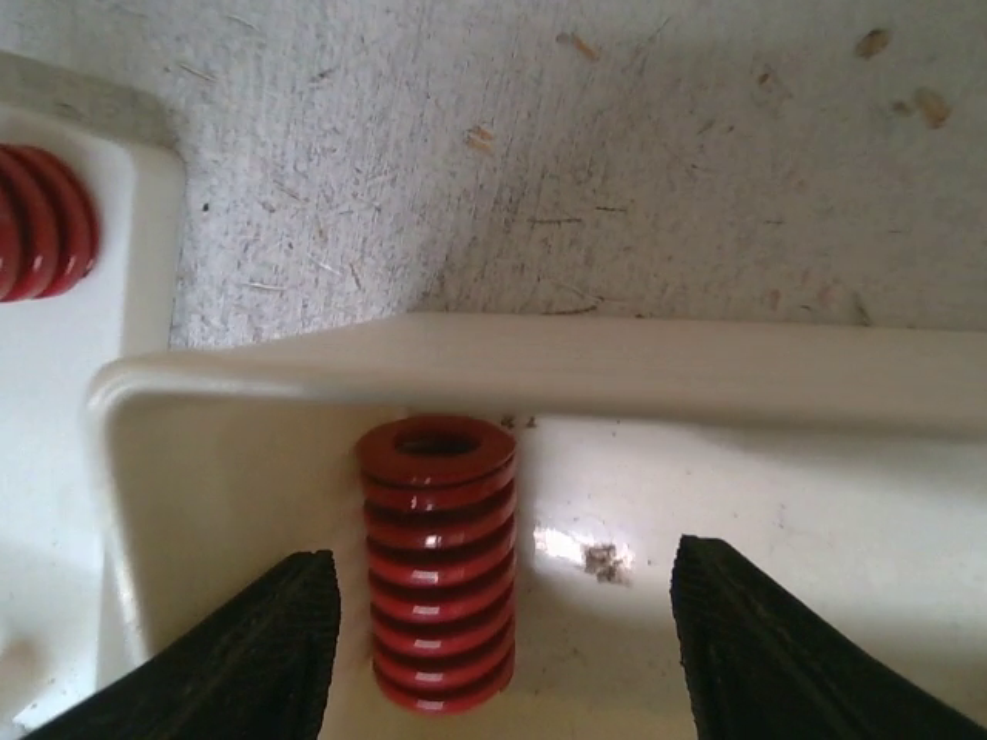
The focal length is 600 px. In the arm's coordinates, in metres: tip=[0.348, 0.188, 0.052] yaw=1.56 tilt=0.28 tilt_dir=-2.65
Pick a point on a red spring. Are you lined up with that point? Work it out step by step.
Red spring: pixel (437, 470)
Where the gripper would land: (505, 533)
Gap right in the picture ≈ -0.012 m
Gap up in the picture ≈ 0.013 m
Picture right, in the arm's axes = (cos(yaw), sin(yaw)) = (cos(1.56), sin(1.56)) = (0.011, 1.000)
Picture up, in the arm's axes = (-sin(yaw), cos(yaw)) = (-1.000, 0.011)
Move = gap right × picture right + gap up × picture up = -0.012 × (0.011, 1.000) + 0.013 × (-1.000, 0.011) = (-0.013, -0.012) m
Target = tip + move = (0.348, 0.188) + (-0.013, -0.012) = (0.335, 0.176) m
Length of the move = √((-0.013)² + (-0.012)²) = 0.018 m
Lined up (within 0.02 m)? 0.018 < 0.02, so yes
